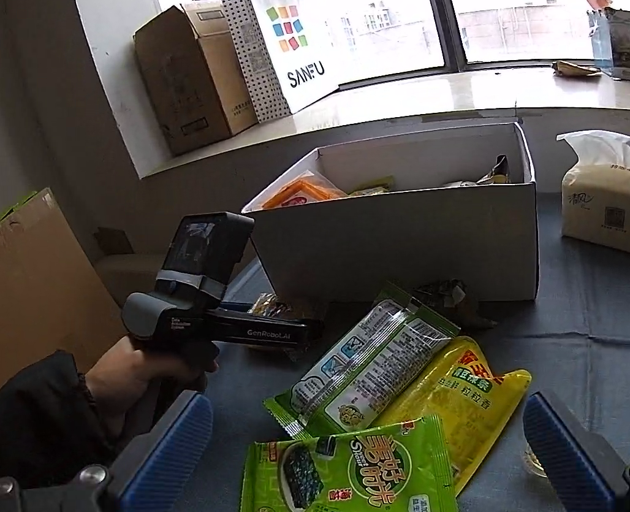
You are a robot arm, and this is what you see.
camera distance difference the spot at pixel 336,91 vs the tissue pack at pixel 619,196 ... 32.8 inches
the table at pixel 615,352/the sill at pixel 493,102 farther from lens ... the sill
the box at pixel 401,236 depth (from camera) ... 13.1 inches
